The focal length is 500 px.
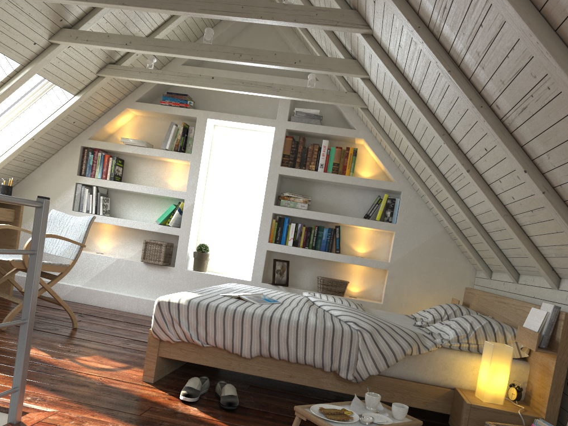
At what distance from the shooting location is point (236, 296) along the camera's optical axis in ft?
8.92

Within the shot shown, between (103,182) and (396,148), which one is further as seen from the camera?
(103,182)

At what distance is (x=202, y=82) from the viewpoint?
3892 millimetres

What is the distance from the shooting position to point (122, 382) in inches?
92.9

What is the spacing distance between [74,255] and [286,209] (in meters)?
1.72

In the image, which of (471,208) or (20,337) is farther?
(471,208)

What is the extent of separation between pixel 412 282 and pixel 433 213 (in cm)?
59

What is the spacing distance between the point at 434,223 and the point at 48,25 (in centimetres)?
309

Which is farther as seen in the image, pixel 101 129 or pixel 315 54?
pixel 101 129

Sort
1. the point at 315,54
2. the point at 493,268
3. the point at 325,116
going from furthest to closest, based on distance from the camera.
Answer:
the point at 325,116 → the point at 315,54 → the point at 493,268

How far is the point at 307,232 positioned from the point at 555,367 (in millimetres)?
2526

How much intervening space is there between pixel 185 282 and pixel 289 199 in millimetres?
1158

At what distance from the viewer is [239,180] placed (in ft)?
15.5

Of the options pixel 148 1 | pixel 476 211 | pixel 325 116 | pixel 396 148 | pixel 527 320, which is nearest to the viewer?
pixel 527 320

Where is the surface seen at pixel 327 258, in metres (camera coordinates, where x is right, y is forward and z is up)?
(0.37, 4.16, -0.38)

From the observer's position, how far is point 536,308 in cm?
225

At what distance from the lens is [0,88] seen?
138 inches

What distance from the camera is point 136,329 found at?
3.63 m

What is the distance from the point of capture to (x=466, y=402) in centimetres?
198

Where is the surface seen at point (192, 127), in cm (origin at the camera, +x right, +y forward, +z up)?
(-80, 446, 74)

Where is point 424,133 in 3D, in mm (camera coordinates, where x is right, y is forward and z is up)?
(778, 2824, 435)

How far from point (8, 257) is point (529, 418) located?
322 centimetres

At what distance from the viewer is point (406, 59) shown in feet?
7.66
